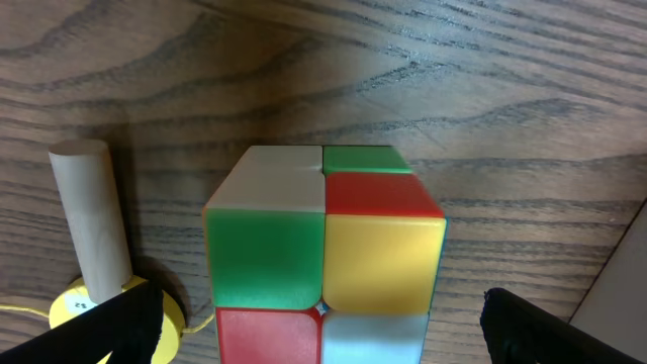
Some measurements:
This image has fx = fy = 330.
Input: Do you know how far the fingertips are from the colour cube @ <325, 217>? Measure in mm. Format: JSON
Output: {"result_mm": 41}
